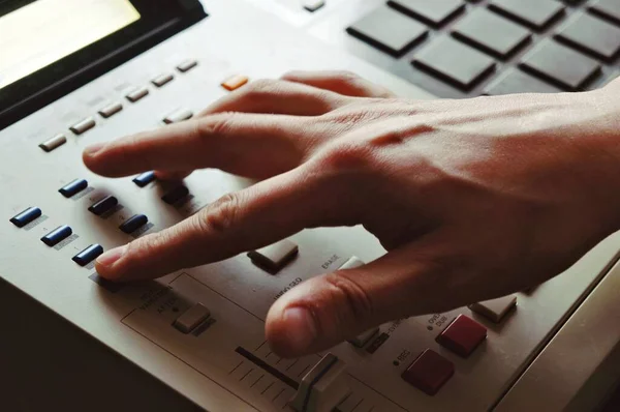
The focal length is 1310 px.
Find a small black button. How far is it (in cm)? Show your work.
Pixel: (455, 62)
Edges: (417, 53), (492, 70)
Size in pixels = √((492 - 417)² + (70 - 53)²) = 77 px
Real size ≈ 2.9 cm
Distance = focal length · real size / size in pixels = 1310 · 2.9 / 77 = 49.3 cm
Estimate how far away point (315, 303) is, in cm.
36.7
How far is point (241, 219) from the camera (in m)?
0.39
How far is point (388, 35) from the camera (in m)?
0.51
